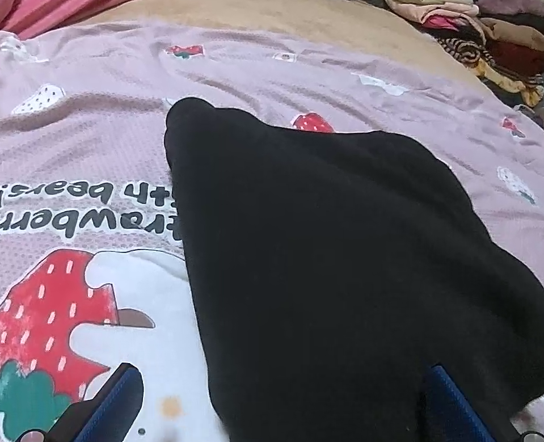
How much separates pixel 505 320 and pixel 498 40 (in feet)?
5.863

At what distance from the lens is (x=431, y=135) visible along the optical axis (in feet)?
1.332

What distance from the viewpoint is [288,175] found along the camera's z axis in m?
0.181

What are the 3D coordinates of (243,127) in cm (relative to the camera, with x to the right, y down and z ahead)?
(-1.8, -5.9, 21.4)

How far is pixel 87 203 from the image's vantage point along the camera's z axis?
22.0 cm

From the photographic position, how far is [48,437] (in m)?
0.059

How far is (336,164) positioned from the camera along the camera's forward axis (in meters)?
0.211

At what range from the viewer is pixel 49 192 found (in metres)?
0.221

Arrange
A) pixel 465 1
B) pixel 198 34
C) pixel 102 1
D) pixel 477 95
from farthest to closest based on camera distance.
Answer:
1. pixel 465 1
2. pixel 102 1
3. pixel 477 95
4. pixel 198 34

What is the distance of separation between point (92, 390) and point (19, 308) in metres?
0.072

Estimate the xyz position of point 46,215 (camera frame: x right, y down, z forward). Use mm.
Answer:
(-156, -9, 207)

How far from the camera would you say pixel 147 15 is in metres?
0.713

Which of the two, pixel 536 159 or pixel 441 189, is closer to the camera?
pixel 441 189

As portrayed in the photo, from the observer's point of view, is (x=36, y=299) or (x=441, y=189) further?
(x=441, y=189)

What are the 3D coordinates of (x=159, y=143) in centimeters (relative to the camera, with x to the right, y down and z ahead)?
(-9.3, -6.7, 27.7)

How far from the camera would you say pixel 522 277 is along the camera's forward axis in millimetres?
151

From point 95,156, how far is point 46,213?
0.217ft

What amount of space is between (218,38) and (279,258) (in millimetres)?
509

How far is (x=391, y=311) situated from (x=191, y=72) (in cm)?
38.2

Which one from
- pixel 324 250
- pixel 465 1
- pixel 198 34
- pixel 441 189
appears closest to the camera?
pixel 324 250

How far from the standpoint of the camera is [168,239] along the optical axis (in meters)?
0.214

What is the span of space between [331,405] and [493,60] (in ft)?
6.130

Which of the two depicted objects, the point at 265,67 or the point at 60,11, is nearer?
the point at 265,67
